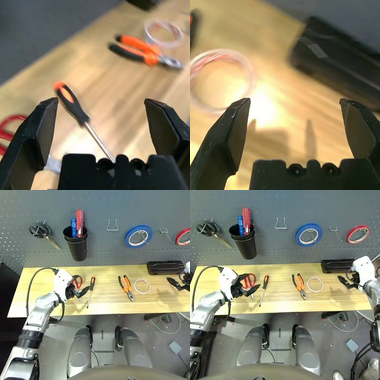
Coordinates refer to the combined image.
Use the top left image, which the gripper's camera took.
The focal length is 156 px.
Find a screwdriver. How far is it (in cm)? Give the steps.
Position in the image: (71, 103)
Opposite edges: (57, 82), (105, 154)
Span in the image = sqrt((105 - 57)**2 + (154 - 82)**2) = 87 px
True span ~ 14.1 cm
Distance = focal length * true span / span in the image = 156 * 14.1 / 87 = 25.3 cm
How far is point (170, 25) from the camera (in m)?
0.39
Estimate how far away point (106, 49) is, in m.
0.34
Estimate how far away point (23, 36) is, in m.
0.26
